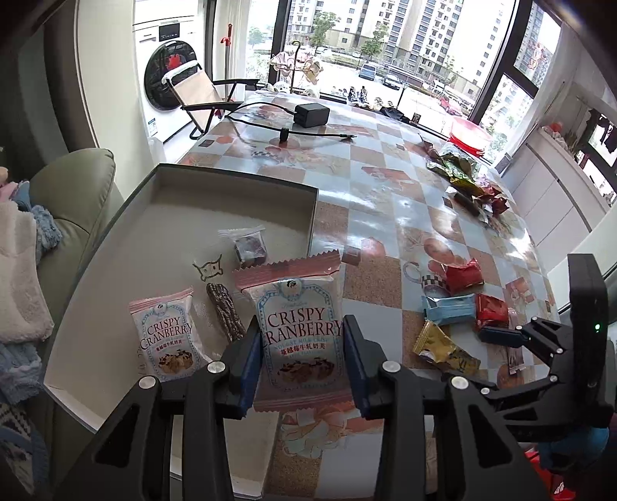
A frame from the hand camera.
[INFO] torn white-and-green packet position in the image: Not found
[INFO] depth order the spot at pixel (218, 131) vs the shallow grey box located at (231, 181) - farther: The spot at pixel (218, 131)
